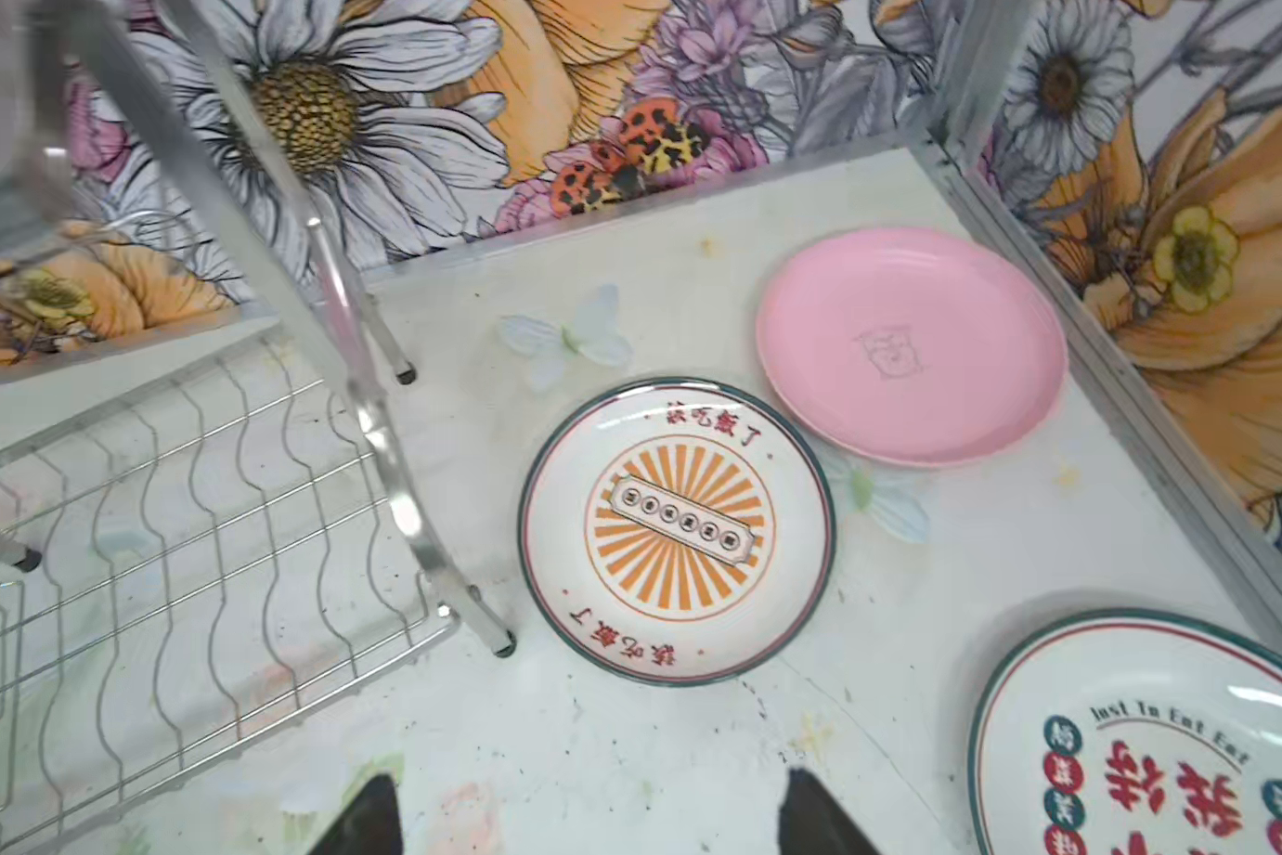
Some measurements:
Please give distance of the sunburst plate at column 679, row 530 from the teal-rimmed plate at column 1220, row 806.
Around 29.5 cm.
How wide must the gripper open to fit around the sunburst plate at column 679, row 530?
It's about 19.5 cm across.
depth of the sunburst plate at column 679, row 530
40.8 cm.
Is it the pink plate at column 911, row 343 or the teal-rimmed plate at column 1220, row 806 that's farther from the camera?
I'd go with the pink plate.
